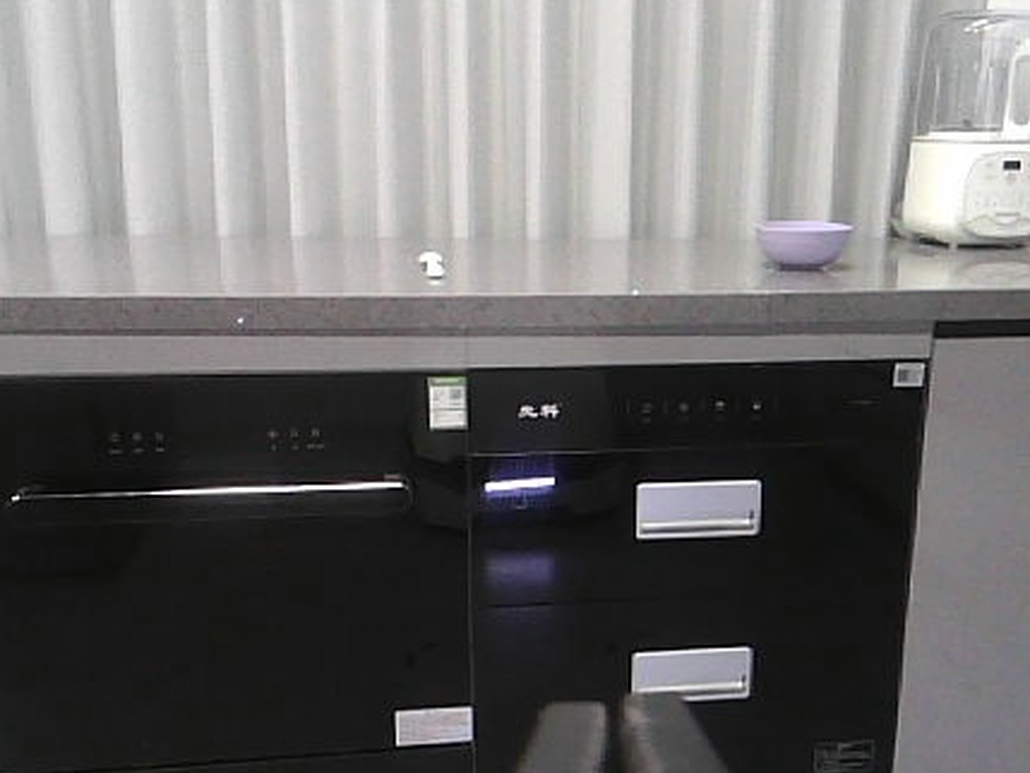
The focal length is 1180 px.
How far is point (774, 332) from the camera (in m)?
1.446
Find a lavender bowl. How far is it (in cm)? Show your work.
Pixel: (805, 243)
Opposite edges: (759, 246), (846, 246)
Span in pixels = 846 − 759 = 87 px
Physical span ≈ 11.5 cm
Distance = focal length × physical span / span in pixels = 1180 × 11.5 / 87 = 156.0 cm
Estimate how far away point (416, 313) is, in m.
1.366
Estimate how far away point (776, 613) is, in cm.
157.0
